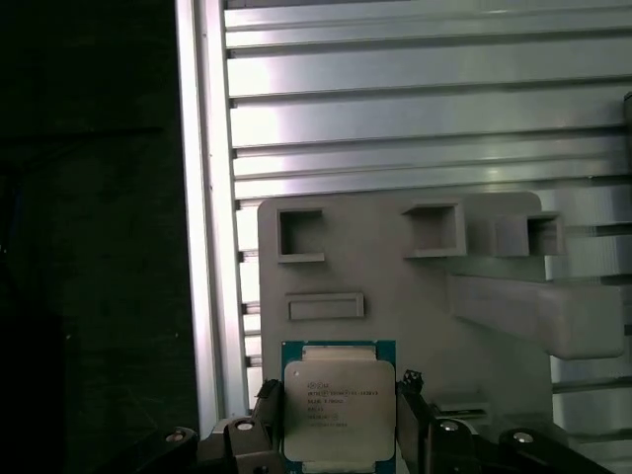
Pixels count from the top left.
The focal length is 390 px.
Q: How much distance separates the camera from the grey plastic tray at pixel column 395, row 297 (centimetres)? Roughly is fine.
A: 29 centimetres
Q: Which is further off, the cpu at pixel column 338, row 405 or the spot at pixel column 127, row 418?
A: the spot at pixel column 127, row 418
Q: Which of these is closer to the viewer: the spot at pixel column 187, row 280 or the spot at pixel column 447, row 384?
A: the spot at pixel column 447, row 384
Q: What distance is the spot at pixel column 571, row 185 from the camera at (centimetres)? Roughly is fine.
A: 31 centimetres
